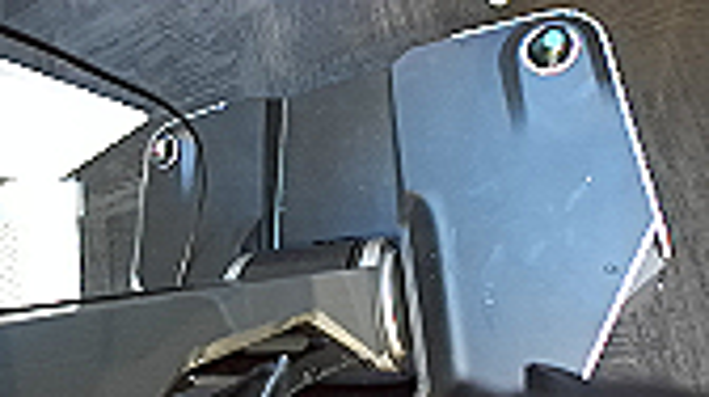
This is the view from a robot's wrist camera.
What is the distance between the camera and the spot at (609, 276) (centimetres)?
34 cm
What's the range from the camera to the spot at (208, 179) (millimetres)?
548 mm
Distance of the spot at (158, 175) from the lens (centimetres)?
59 cm
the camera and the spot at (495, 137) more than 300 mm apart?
Yes
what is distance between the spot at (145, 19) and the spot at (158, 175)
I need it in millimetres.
671 mm
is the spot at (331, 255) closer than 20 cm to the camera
No
